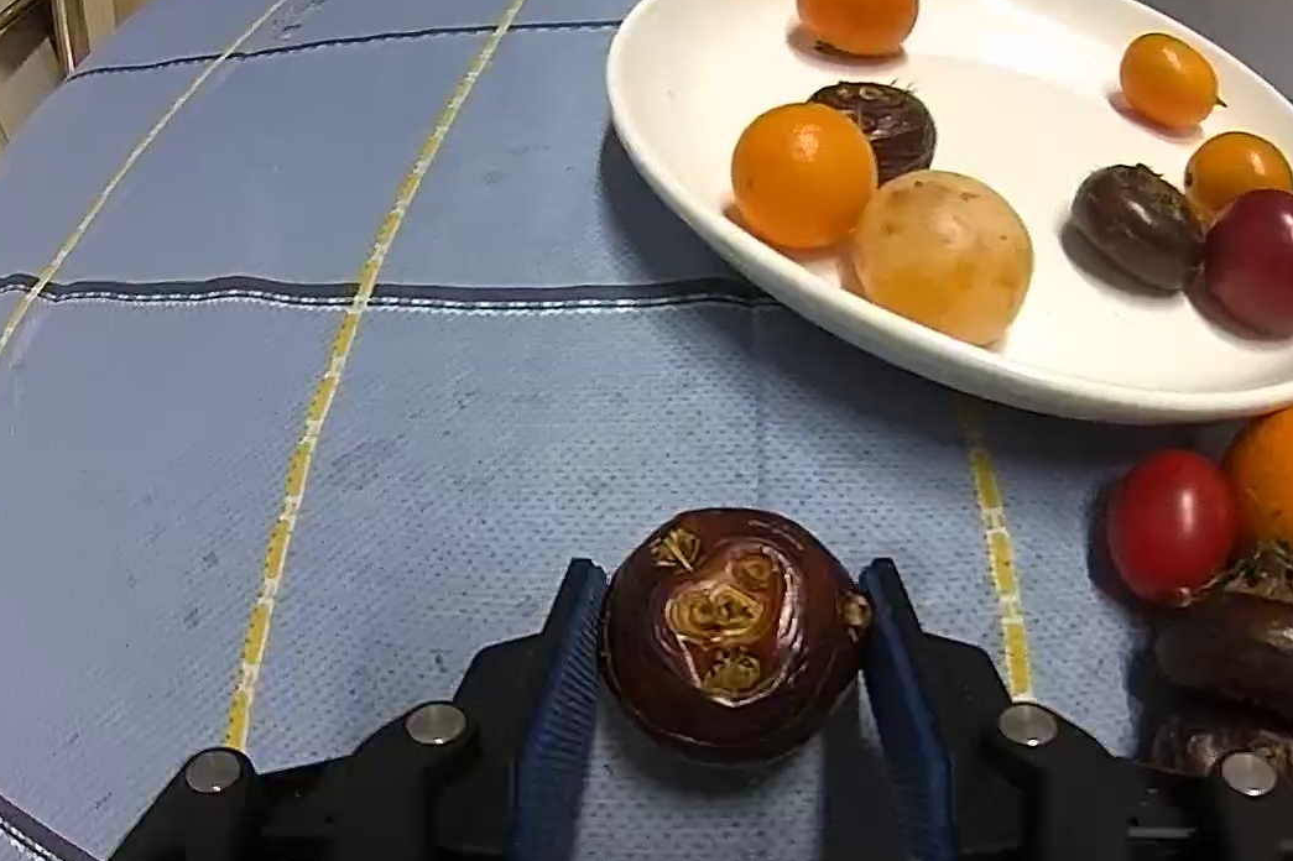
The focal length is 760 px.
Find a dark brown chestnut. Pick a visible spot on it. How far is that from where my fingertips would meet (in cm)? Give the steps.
Where the fingertips would meet: pixel (727, 592), depth ~ 13.1 cm
Dark brown chestnut: pixel (734, 632), depth ~ 10.4 cm
Ahead = object depth - fingertip depth = 10.4 - 13.1 = -2.7 cm
Right of the fingertips ~ 0.1 cm
Down from the fingertips ~ -0.1 cm
Straight-line distance = sqrt(ahead**2 + right**2 + down**2) = sqrt((-2.7)**2 + 0.1**2 + (-0.1)**2) = 2.7 cm
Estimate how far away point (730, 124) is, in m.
0.229
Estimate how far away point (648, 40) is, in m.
0.219
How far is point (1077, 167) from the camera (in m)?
0.229
